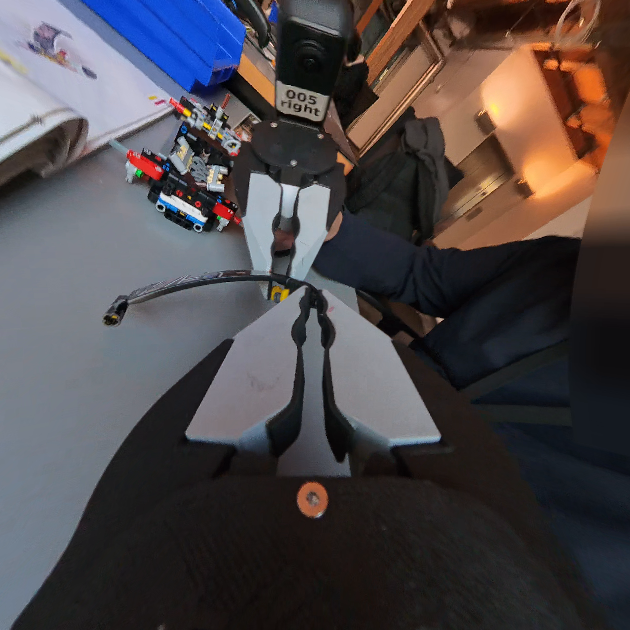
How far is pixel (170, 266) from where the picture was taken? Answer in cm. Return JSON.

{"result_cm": 20.8}

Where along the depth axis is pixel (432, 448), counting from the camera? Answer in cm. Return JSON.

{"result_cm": 6.2}

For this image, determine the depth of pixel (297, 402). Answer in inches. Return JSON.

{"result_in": 2.9}

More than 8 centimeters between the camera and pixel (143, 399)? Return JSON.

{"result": true}

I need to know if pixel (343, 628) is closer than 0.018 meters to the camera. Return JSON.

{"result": false}

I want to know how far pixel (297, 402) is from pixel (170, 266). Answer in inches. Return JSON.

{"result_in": 7.2}

